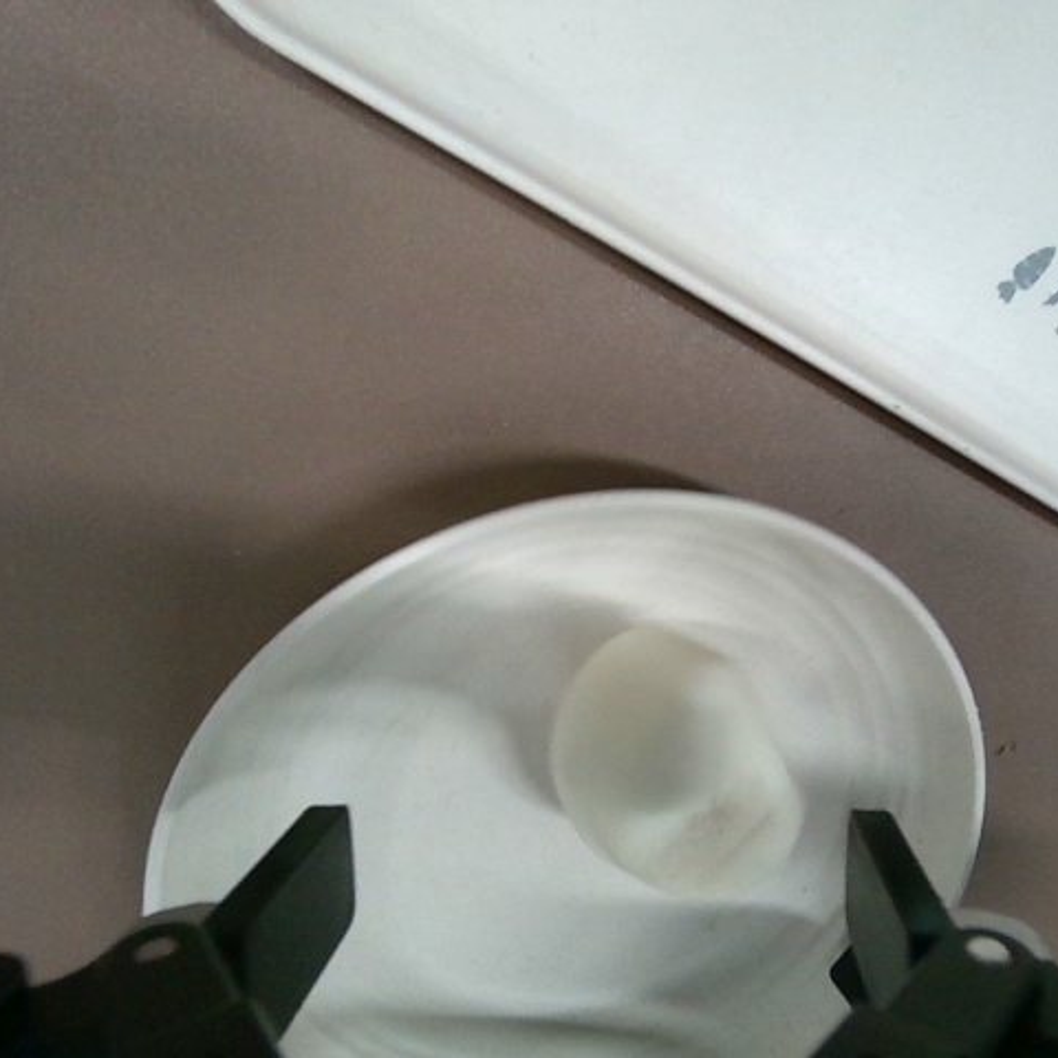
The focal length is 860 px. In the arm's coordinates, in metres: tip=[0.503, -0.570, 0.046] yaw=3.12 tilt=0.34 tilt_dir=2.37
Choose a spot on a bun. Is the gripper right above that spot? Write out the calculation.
Bun: pixel (668, 757)
Where the gripper would land: (571, 770)
Gap right in the picture ≈ 0.020 m
Gap up in the picture ≈ 0.005 m
Picture right, in the arm's axes = (cos(yaw), sin(yaw)) = (cos(3.12), sin(3.12)) = (-1.000, 0.022)
Picture up, in the arm's axes = (-sin(yaw), cos(yaw)) = (-0.022, -1.000)
Move = gap right · picture right + gap up · picture up = 0.020 · (-1.000, 0.022) + 0.005 · (-0.022, -1.000) = (-0.020, -0.005) m
Target = tip + move = (0.503, -0.570) + (-0.020, -0.005) = (0.483, -0.575) m
Distance to move = √((-0.020)² + (-0.005)²) = 0.021 m
Lined up (within 0.02 m)? 0.021 ≥ 0.02, so no
